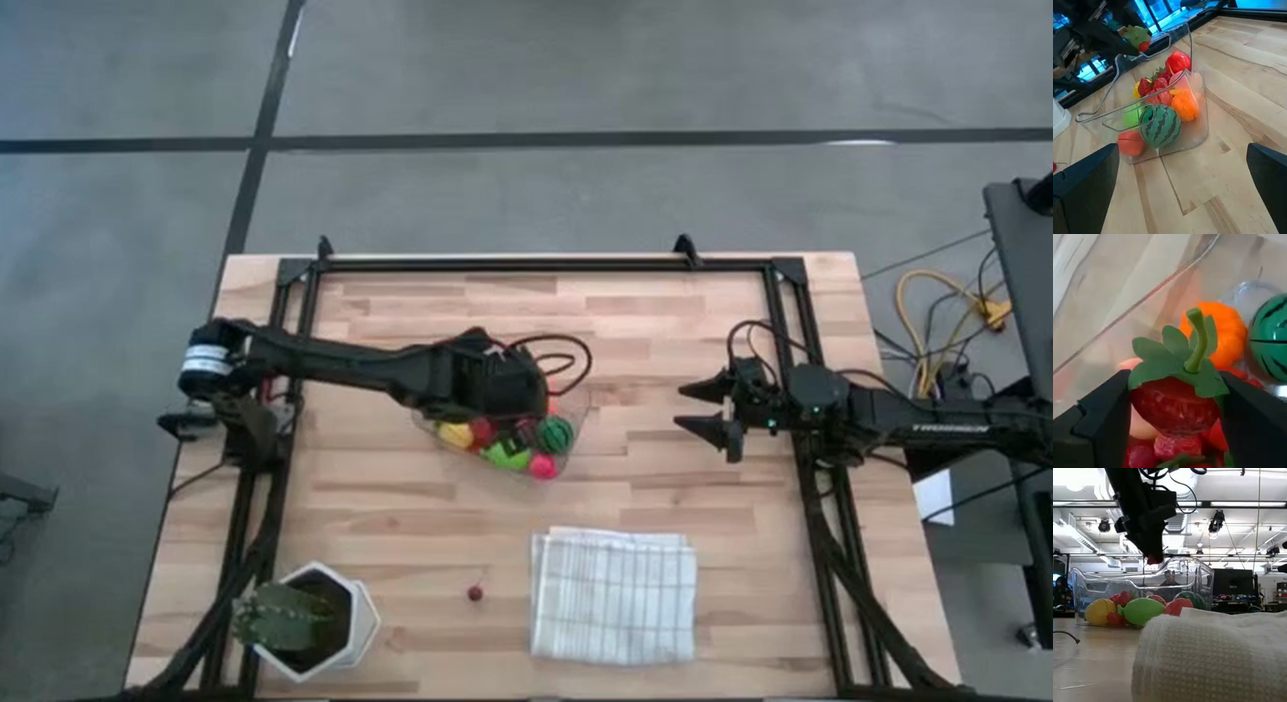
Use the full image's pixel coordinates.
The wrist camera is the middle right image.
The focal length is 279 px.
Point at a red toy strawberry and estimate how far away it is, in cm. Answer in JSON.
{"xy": [1174, 401], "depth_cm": 8.8}
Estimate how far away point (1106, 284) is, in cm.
27.5
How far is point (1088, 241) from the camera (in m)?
0.289
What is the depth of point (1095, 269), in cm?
28.1
